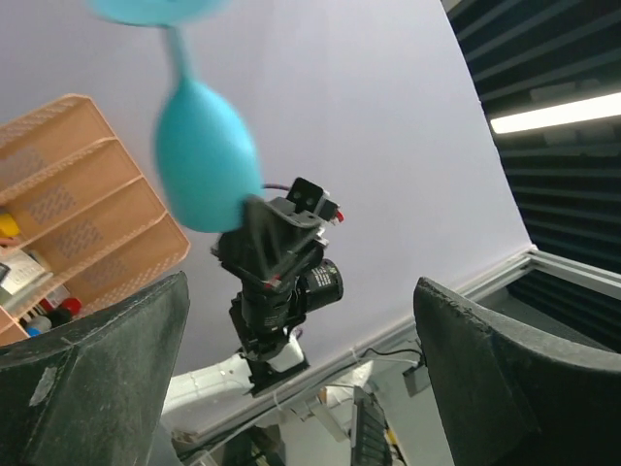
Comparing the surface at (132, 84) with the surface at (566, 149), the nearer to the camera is the surface at (132, 84).
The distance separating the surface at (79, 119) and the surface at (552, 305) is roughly 3552 mm.
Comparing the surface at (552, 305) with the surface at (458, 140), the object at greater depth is the surface at (552, 305).
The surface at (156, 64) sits 736 mm from the camera.
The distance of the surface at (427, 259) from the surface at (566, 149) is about 1919 mm.
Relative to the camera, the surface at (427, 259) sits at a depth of 850 mm.
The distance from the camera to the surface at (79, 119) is 669 mm.
